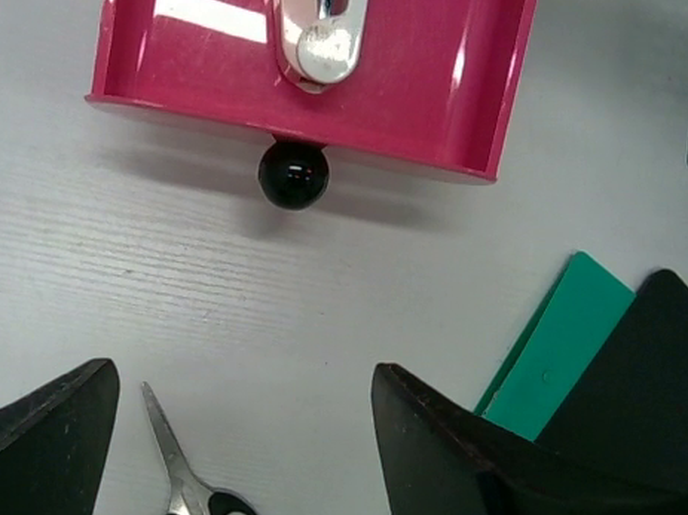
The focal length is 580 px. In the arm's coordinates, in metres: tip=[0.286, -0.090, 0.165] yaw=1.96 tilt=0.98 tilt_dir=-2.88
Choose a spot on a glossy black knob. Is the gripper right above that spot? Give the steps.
Glossy black knob: at (293, 169)
Spot straight below the gripper: (198, 363)
Error right in the picture ≈ 0.035 m
Error up in the picture ≈ 0.084 m
Picture right, in the arm's axes = (cos(yaw), sin(yaw)) = (cos(1.96), sin(1.96)) = (-0.379, 0.925)
Picture up, in the arm's axes = (-sin(yaw), cos(yaw)) = (-0.925, -0.379)
Move = error right × picture right + error up × picture up = 0.035 × (-0.379, 0.925) + 0.084 × (-0.925, -0.379) = (-0.091, 0.001) m
New position = tip + move = (0.286, -0.090) + (-0.091, 0.001) = (0.195, -0.089) m
Length of the move = √((-0.091)² + 0.001²) = 0.091 m
Lined up (within 0.02 m)? 0.091 ≥ 0.02, so no
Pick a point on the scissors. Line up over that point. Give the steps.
Scissors: at (198, 512)
Spot straight below the gripper: (198, 363)
Error right in the picture ≈ 0.001 m
Error up in the picture ≈ -0.075 m
Picture right, in the arm's axes = (cos(yaw), sin(yaw)) = (cos(1.96), sin(1.96)) = (-0.379, 0.925)
Picture up, in the arm's axes = (-sin(yaw), cos(yaw)) = (-0.925, -0.379)
Move = error right × picture right + error up × picture up = 0.001 × (-0.379, 0.925) + (-0.075) × (-0.925, -0.379) = (0.069, 0.029) m
New position = tip + move = (0.286, -0.090) + (0.069, 0.029) = (0.355, -0.061) m
Length of the move = √(0.069² + 0.029²) = 0.075 m
Lined up before moving (within 0.02 m)? 0.075 ≥ 0.02, so no
